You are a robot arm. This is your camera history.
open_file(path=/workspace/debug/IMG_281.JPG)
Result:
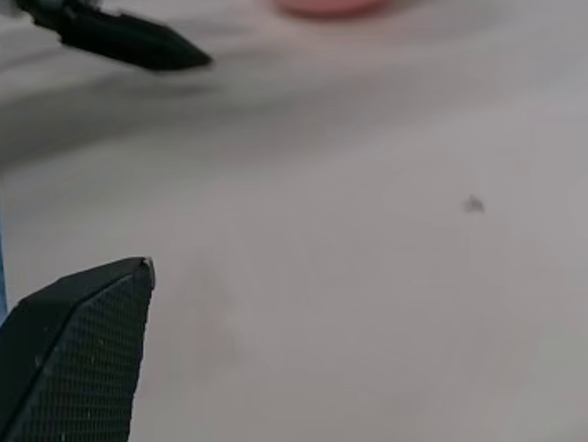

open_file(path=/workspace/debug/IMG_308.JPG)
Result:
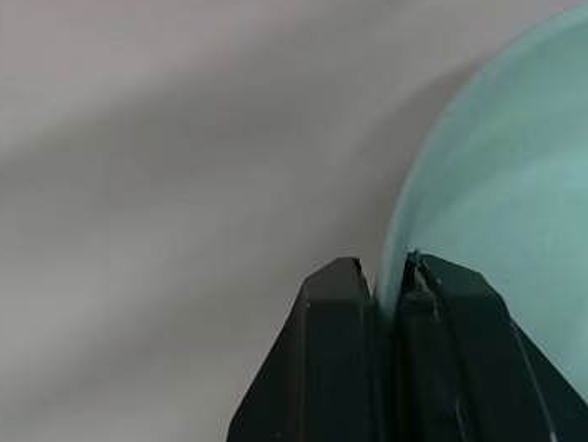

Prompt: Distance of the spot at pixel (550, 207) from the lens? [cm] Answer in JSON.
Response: {"answer_cm": 12.6}

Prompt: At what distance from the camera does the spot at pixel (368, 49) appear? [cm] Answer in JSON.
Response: {"answer_cm": 17.0}

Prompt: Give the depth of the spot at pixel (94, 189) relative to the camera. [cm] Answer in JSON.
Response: {"answer_cm": 14.5}

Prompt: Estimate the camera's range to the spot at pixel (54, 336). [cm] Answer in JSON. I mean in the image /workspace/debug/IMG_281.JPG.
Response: {"answer_cm": 7.1}

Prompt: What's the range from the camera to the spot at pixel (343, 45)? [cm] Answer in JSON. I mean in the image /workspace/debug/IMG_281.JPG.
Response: {"answer_cm": 40.0}

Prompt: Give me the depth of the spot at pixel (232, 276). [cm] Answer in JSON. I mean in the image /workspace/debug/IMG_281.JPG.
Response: {"answer_cm": 24.5}

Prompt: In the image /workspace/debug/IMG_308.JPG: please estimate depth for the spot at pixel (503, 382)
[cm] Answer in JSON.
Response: {"answer_cm": 6.6}

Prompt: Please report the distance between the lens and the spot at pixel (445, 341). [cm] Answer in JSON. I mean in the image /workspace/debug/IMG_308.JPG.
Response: {"answer_cm": 7.2}

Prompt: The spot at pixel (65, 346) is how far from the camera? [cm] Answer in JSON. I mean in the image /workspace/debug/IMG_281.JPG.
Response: {"answer_cm": 7.2}

